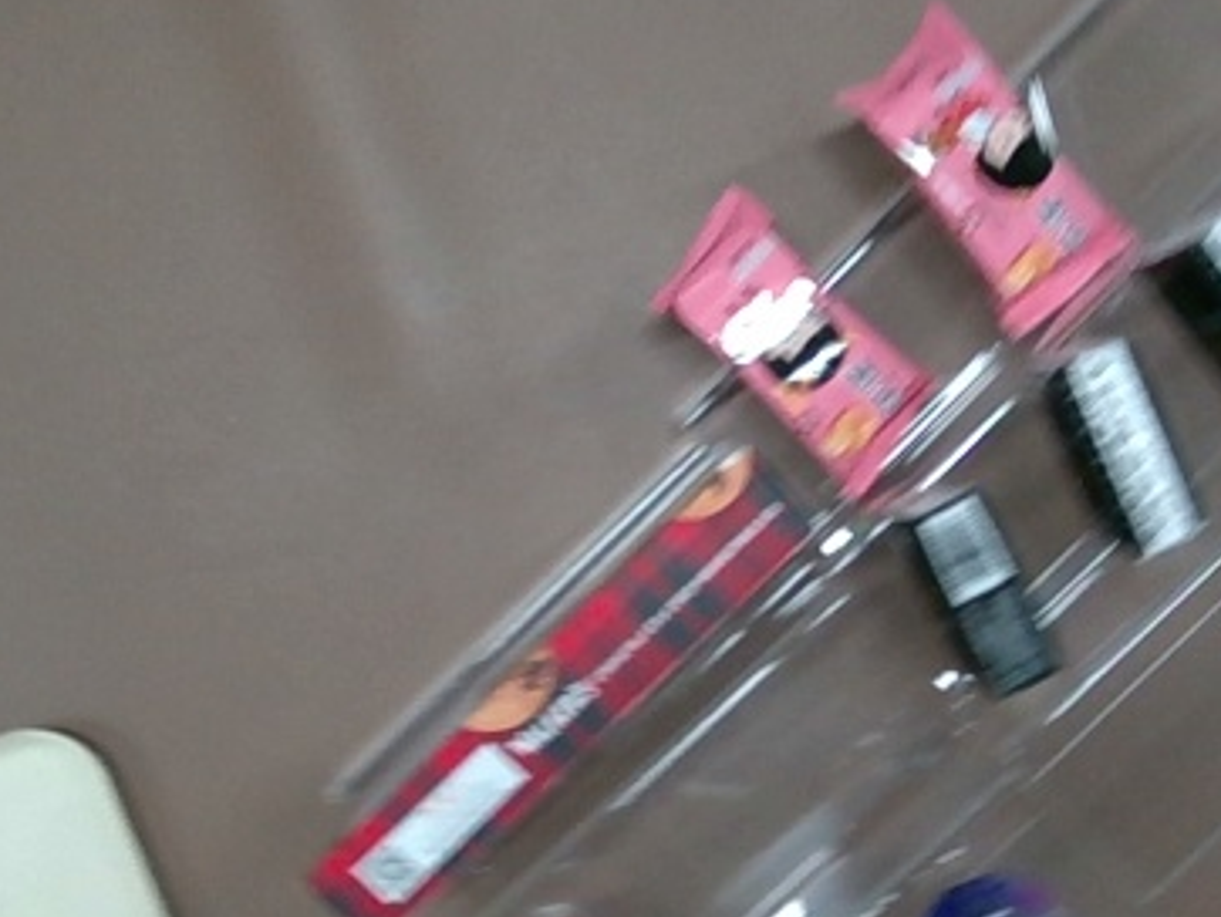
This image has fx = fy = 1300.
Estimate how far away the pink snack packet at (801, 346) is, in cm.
52.4
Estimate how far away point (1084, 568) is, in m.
0.58
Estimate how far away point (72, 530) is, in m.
0.60
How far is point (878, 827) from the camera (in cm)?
60.1
